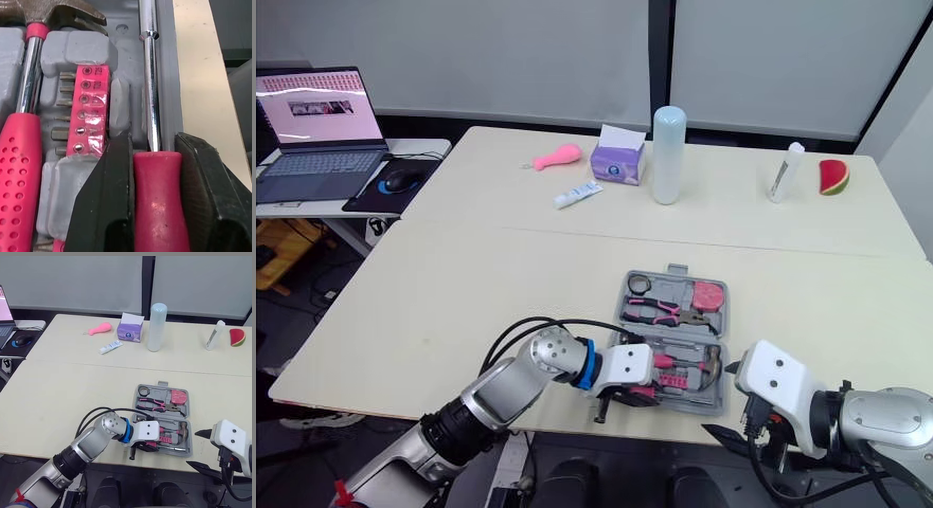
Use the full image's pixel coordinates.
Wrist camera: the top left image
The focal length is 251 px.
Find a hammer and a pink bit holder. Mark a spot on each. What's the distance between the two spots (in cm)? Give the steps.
Hammer: pixel (24, 91), depth ≈ 11.8 cm
Pink bit holder: pixel (87, 117), depth ≈ 11.2 cm
Difference in the image plane ≈ 3.4 cm
Depth difference = 11.8 − 11.2 = 0.6 cm
Distance = √(difference in the image plane² + depth difference²) = √(3.4² + 0.6²) = 3.5 cm
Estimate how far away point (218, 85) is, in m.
0.145
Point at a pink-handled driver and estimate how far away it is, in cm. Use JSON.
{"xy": [150, 78], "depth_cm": 11.1}
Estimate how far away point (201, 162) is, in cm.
7.3
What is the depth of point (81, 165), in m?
0.103
